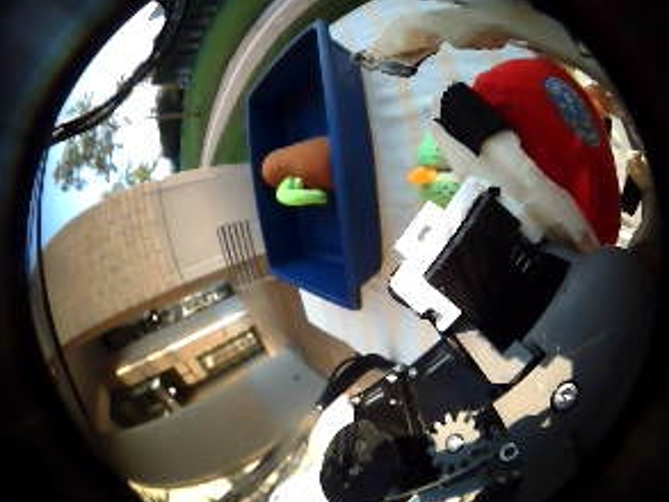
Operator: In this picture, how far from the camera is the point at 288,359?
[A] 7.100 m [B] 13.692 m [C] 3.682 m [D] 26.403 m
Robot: C
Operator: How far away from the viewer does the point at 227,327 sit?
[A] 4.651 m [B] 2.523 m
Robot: A
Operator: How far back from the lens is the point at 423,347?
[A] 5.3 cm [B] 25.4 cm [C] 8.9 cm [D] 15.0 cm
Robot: B
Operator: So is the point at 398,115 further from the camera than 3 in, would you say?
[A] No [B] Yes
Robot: B
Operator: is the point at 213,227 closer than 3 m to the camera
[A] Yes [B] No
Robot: A
